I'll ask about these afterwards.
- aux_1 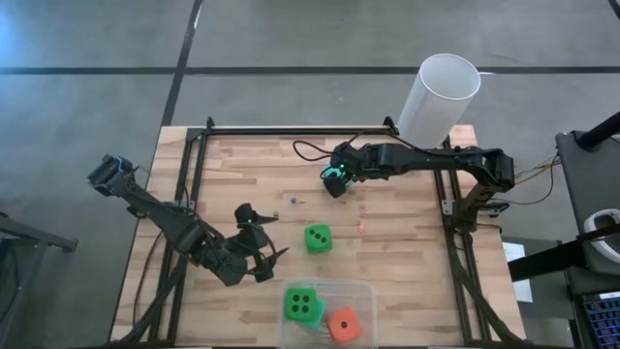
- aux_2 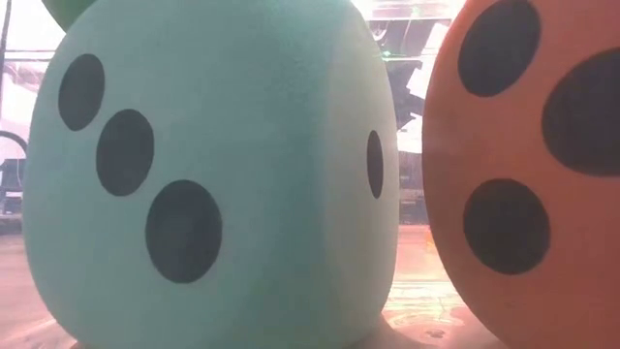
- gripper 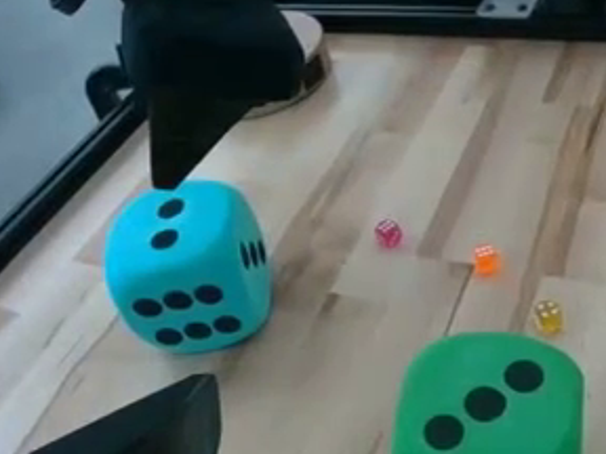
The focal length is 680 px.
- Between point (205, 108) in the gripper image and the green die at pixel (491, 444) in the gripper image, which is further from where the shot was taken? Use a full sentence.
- Checking the green die at pixel (491, 444) in the gripper image against point (205, 108) in the gripper image, the farther from the camera turns out to be point (205, 108) in the gripper image.
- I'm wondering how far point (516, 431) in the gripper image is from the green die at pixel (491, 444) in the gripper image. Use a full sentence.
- Between the green die at pixel (491, 444) in the gripper image and point (516, 431) in the gripper image, the distance is 0.012 m.
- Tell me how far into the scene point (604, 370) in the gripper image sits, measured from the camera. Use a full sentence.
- Measured from the camera, point (604, 370) in the gripper image is 0.353 m away.
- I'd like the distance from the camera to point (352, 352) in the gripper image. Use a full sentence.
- In camera coordinates, point (352, 352) in the gripper image has a depth of 0.413 m.
